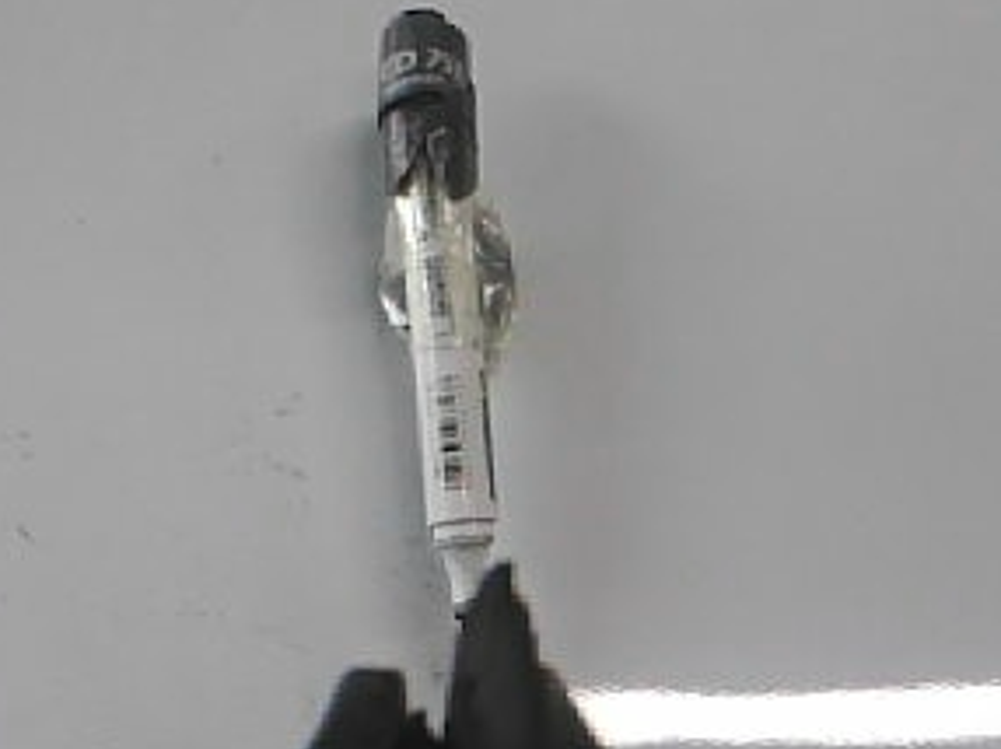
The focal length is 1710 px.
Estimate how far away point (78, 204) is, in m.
0.39
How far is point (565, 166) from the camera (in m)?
0.39
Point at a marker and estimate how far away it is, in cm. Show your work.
Location: (442, 274)
Opposite edges: (446, 19), (446, 572)
Size in the image = 572 - 19 = 553 px
Actual size: about 11.9 cm
Distance from the camera = focal length * actual size / size in the image = 1710 * 11.9 / 553 = 36.8 cm
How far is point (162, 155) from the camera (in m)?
0.39
